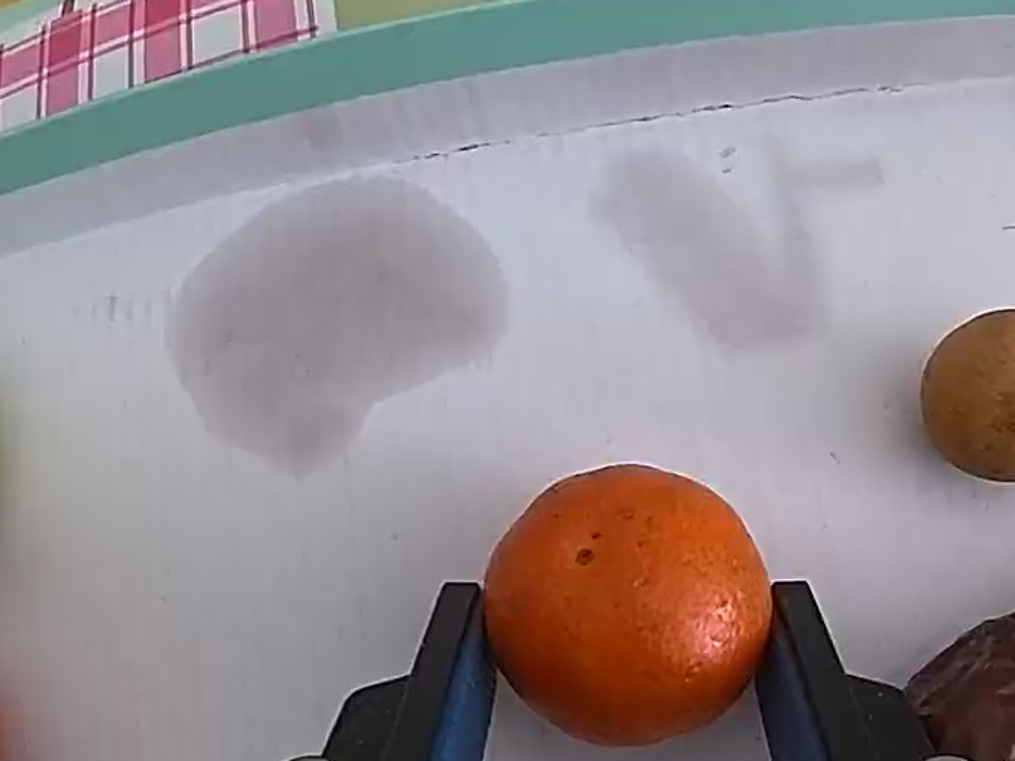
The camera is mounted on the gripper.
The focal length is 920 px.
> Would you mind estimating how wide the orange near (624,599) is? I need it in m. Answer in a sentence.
The width across the orange near (624,599) works out to 0.034 m.
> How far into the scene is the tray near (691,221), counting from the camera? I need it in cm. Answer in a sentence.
The z-distance from the camera to the tray near (691,221) is 15.0 cm.
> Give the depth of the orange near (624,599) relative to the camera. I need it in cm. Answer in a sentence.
Seen from the camera, the orange near (624,599) lies at a depth of 10.0 cm.
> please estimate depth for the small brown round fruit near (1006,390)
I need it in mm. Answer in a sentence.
The distance from the camera to the small brown round fruit near (1006,390) is 116 mm.
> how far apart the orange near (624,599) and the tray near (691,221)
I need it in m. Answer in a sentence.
Measured point to point, the orange near (624,599) and the tray near (691,221) are 0.071 m apart.
